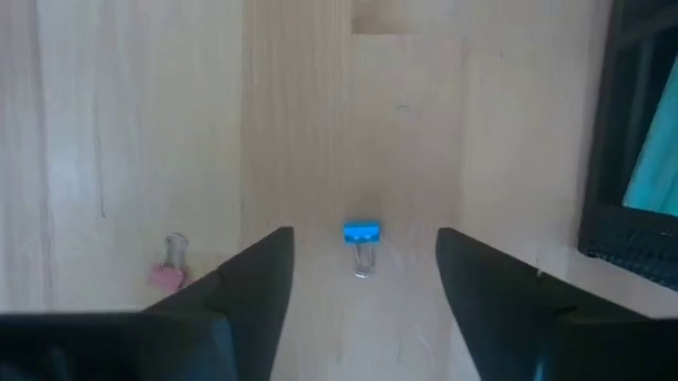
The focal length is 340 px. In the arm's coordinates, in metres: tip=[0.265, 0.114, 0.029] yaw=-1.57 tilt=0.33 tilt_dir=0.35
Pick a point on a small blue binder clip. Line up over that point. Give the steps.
Small blue binder clip: pixel (362, 235)
Where the gripper would land: (374, 233)
Offset right in the picture ≈ -0.004 m
Offset up in the picture ≈ -0.001 m
Picture right, in the arm's axes = (cos(yaw), sin(yaw)) = (cos(-1.57), sin(-1.57)) = (0.001, -1.000)
Picture up, in the arm's axes = (-sin(yaw), cos(yaw)) = (1.000, 0.001)
Move = offset right × picture right + offset up × picture up = -0.004 × (0.001, -1.000) + (-0.001) × (1.000, 0.001) = (-0.001, 0.004) m
New position = tip + move = (0.265, 0.114) + (-0.001, 0.004) = (0.264, 0.118) m
Length of the move = √((-0.001)² + 0.004²) = 0.004 m
Already lined up (within 0.02 m)? 0.004 < 0.02, so yes
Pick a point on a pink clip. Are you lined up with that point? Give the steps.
Pink clip: pixel (167, 274)
Where the gripper would land: (374, 233)
Offset right in the picture ≈ -0.088 m
Offset up in the picture ≈ -0.020 m
Picture right, in the arm's axes = (cos(yaw), sin(yaw)) = (cos(-1.57), sin(-1.57)) = (0.001, -1.000)
Picture up, in the arm's axes = (-sin(yaw), cos(yaw)) = (1.000, 0.001)
Move = offset right × picture right + offset up × picture up = -0.088 × (0.001, -1.000) + (-0.020) × (1.000, 0.001) = (-0.020, 0.088) m
New position = tip + move = (0.265, 0.114) + (-0.020, 0.088) = (0.245, 0.202) m
Length of the move = √((-0.020)² + 0.088²) = 0.090 m
Lined up (within 0.02 m)? 0.090 ≥ 0.02, so no
